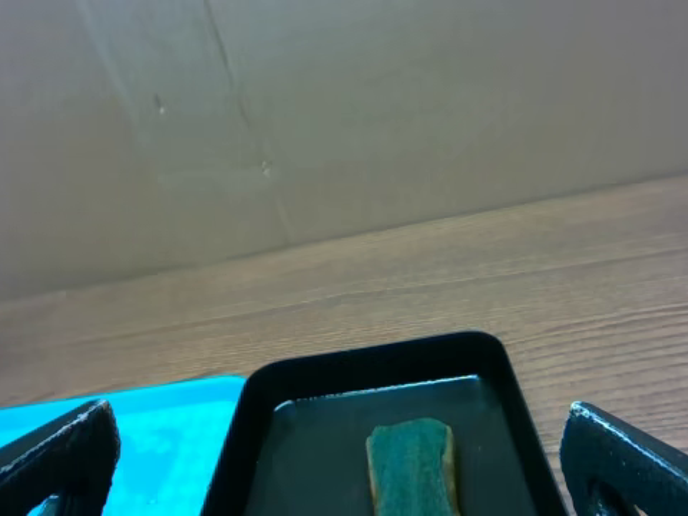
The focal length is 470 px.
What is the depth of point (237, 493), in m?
0.290
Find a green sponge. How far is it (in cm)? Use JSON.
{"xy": [409, 446], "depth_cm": 26.9}
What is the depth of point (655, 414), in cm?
28.4
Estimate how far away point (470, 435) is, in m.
0.299
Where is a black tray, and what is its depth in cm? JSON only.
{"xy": [317, 400], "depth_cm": 36.0}
